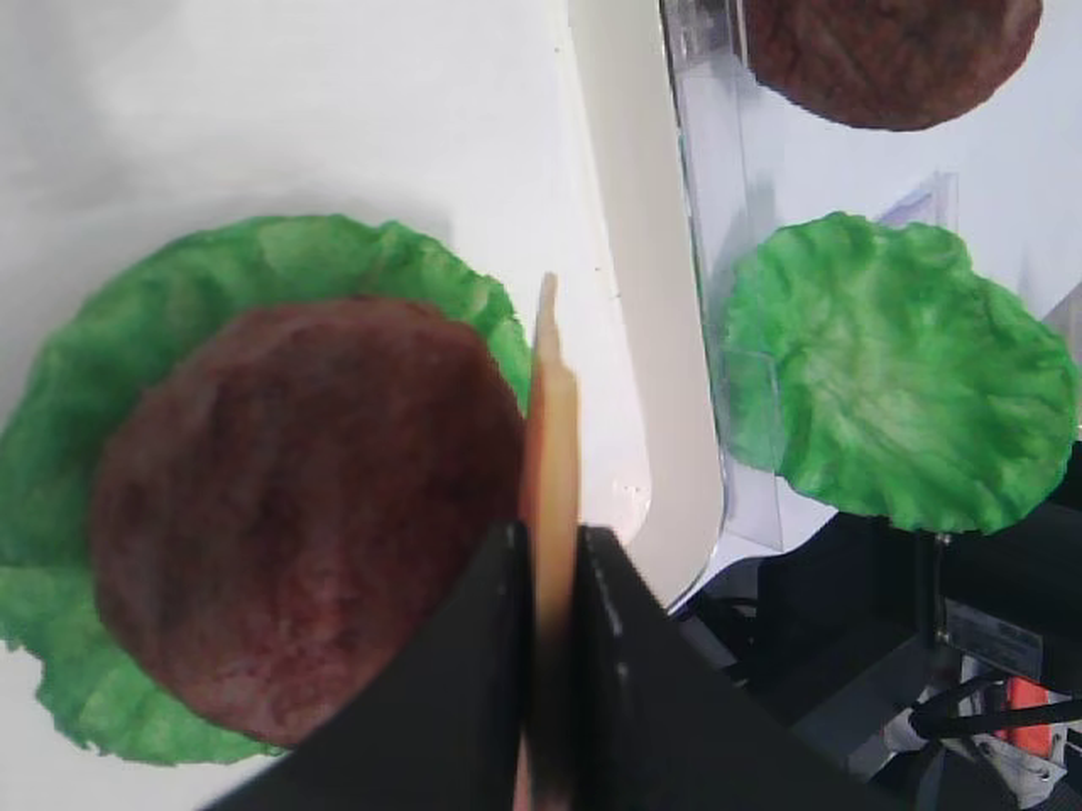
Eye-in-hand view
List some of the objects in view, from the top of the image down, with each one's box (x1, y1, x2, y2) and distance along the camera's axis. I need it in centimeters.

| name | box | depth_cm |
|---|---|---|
| brown burger patty | [744, 0, 1043, 130] | 22.5 |
| white tray | [0, 0, 722, 811] | 21.3 |
| clear plastic holder | [663, 0, 783, 551] | 29.2 |
| clear plastic holder | [877, 172, 959, 231] | 39.2 |
| green lettuce leaf | [719, 213, 1079, 532] | 28.1 |
| green lettuce leaf | [0, 216, 529, 765] | 14.0 |
| brown burger patty | [90, 299, 524, 747] | 14.7 |

